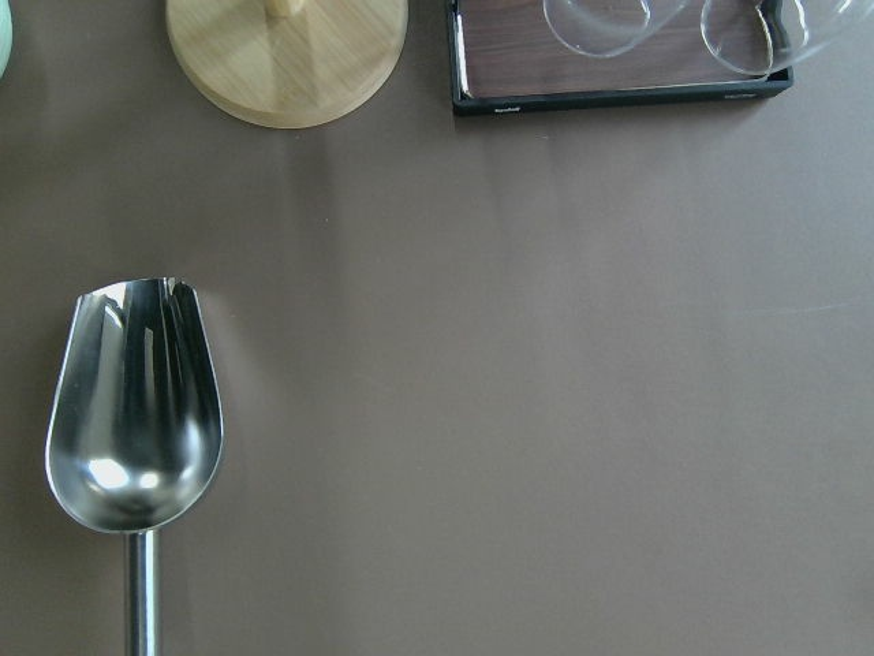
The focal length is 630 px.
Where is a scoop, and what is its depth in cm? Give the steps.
Pixel: (134, 429)
Opposite edges: (46, 445), (212, 479)
Apparent size = √((212 − 46)² + (479 − 445)²) = 169 px
Actual size ≈ 9.4 cm
Depth = focal length × actual size / apparent size = 630 × 9.4 / 169 = 35.0 cm
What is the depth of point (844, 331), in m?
0.394
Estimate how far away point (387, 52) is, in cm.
39.0
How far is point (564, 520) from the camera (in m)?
0.385
